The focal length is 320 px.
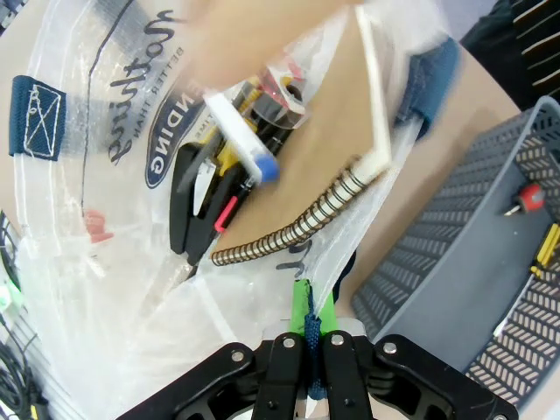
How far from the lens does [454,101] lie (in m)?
0.344

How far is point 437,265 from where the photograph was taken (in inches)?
9.42

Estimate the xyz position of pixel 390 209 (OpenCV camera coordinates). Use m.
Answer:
(0.128, -0.008, 0.352)

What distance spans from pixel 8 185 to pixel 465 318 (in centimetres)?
66.6

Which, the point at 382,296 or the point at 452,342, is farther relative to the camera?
the point at 452,342

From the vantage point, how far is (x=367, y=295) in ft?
1.061

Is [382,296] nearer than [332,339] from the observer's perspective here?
No

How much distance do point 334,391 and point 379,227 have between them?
0.975 ft

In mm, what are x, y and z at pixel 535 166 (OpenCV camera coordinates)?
(334, -66, 315)

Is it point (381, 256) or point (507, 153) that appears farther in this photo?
point (381, 256)

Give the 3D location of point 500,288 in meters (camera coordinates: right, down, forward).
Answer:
(0.312, 0.102, 0.365)

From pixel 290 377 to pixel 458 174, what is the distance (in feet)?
1.077

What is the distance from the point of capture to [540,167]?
1.006ft

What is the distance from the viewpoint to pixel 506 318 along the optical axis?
370 mm

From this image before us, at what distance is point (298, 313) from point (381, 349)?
42 millimetres

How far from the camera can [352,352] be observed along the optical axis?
0.092 m

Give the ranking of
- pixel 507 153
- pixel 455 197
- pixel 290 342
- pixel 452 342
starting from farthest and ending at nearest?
pixel 452 342, pixel 455 197, pixel 507 153, pixel 290 342

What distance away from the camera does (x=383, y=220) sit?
1.157 feet

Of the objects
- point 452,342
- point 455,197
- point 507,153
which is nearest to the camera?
point 507,153

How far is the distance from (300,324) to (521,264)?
0.424 m

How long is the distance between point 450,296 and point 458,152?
0.185 m

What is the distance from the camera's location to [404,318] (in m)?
0.364

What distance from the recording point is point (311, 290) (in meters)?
0.134
